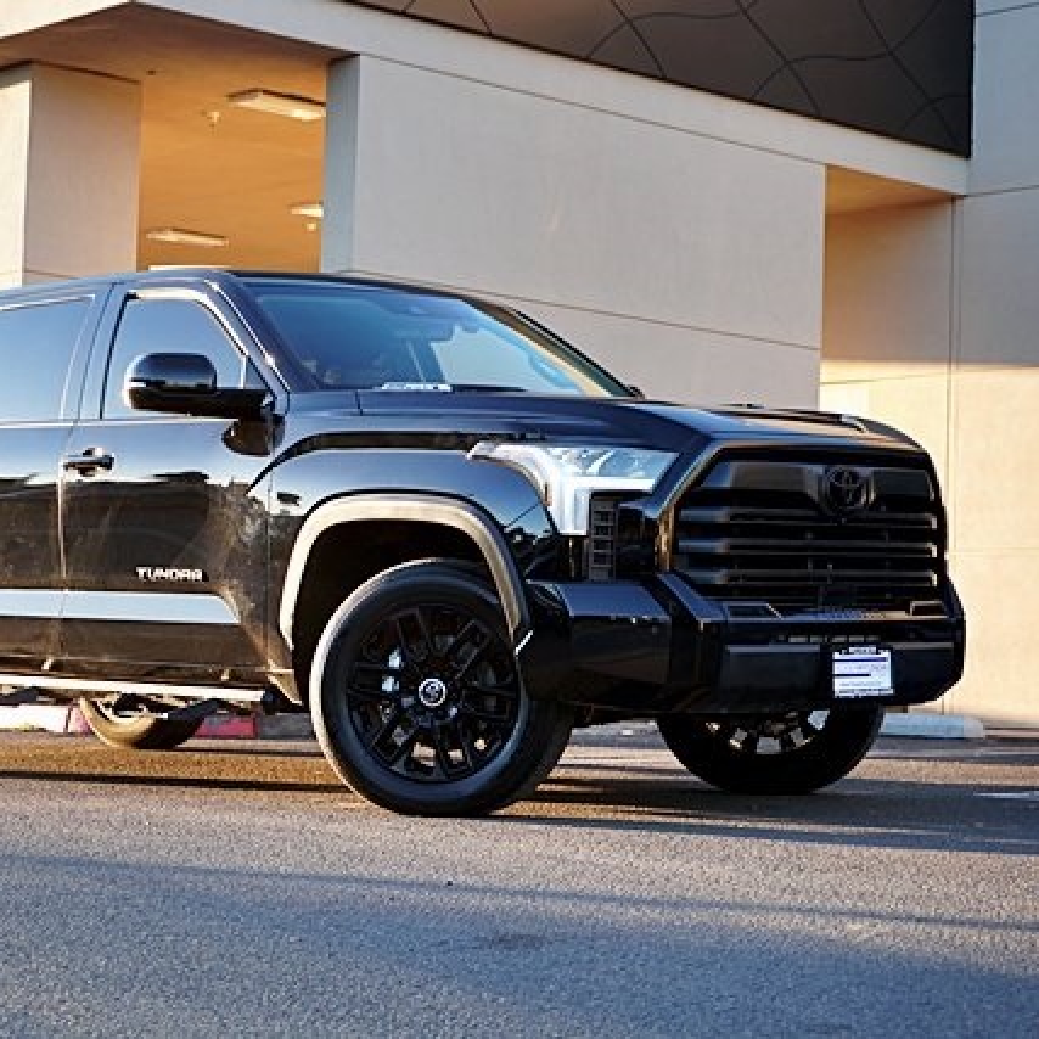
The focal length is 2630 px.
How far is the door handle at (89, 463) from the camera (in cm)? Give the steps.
Endpoints: (63, 468), (114, 456)
Real span ≈ 18.9 cm
Span in pixels = √((114 − 63)² + (468 − 456)²) = 52 px
Distance = focal length × real span / span in pixels = 2630 × 18.9 / 52 = 955.9 cm
